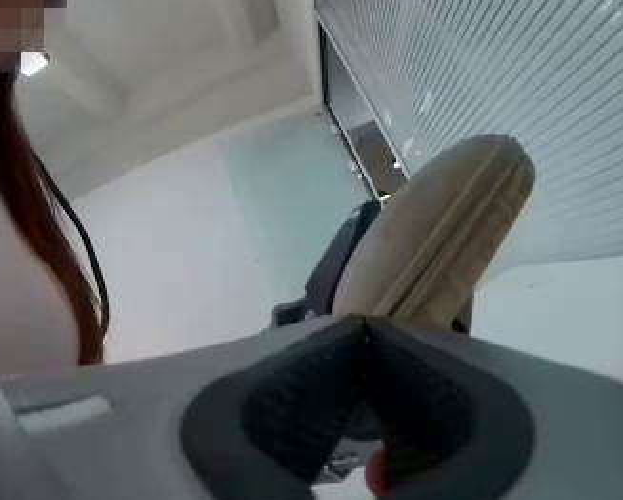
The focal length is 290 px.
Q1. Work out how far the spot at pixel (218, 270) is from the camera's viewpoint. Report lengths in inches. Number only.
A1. 81.9

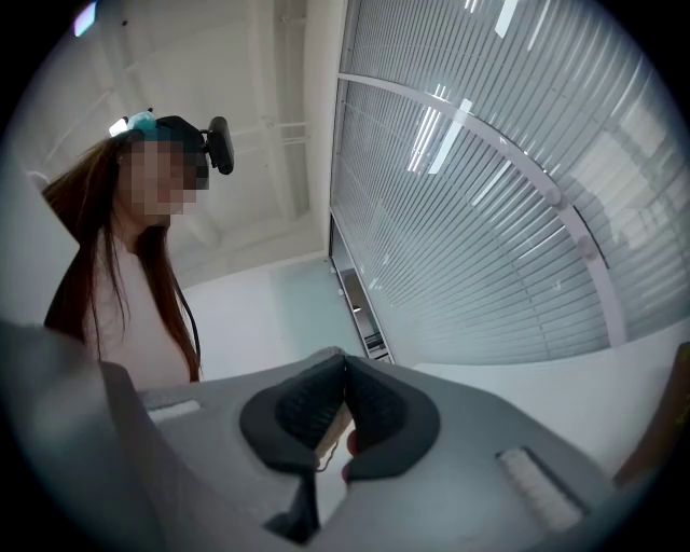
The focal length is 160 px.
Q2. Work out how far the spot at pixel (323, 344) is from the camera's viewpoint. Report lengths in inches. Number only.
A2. 72.6

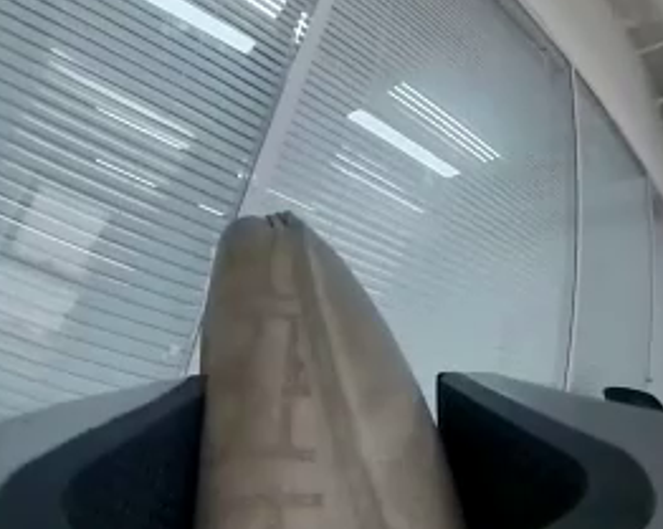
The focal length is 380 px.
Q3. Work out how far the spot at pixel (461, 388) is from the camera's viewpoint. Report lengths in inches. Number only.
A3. 3.3

